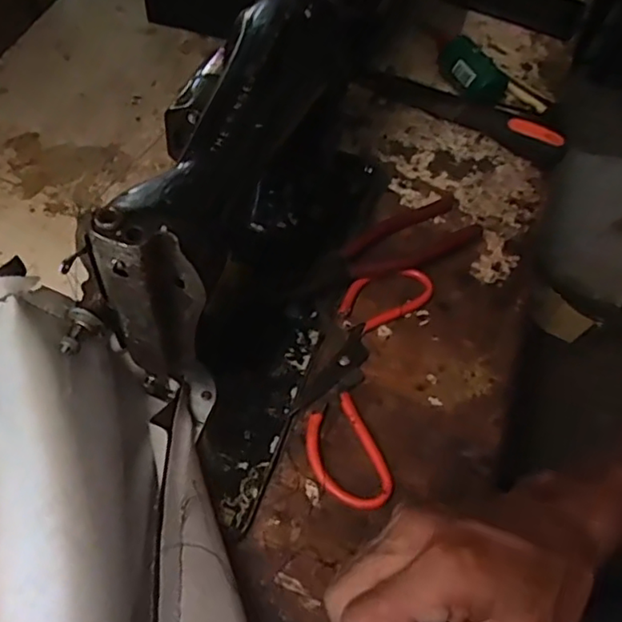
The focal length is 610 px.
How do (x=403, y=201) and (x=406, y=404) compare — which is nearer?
(x=406, y=404)

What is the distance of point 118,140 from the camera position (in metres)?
0.578

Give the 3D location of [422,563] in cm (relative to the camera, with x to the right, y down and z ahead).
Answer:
(4.8, 11.0, 27.1)

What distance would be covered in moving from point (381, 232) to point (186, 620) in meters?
0.352

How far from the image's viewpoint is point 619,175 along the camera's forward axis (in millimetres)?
1192

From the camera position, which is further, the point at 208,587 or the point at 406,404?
the point at 406,404

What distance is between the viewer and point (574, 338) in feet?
4.504

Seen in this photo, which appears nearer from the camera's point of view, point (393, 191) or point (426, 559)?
point (426, 559)

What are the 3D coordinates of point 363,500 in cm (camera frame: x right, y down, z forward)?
(3.5, 12.8, 41.7)

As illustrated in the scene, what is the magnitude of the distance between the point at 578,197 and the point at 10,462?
47.88 inches

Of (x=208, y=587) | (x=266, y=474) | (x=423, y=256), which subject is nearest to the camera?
(x=208, y=587)

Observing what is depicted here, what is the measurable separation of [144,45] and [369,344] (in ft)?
1.399

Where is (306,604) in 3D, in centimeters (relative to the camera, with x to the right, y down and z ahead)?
(-0.3, 18.4, 38.6)

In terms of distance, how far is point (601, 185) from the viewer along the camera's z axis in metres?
1.224

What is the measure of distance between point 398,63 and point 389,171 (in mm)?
164

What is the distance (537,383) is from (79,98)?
1.187 m

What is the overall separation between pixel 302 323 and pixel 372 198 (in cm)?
15.2

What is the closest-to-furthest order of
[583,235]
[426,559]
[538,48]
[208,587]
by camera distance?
[426,559]
[208,587]
[538,48]
[583,235]

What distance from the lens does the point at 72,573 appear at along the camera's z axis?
0.987 ft

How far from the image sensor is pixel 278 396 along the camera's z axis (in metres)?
0.461

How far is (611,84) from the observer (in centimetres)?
135.7

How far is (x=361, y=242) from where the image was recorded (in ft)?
1.756

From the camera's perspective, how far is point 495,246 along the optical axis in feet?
1.829
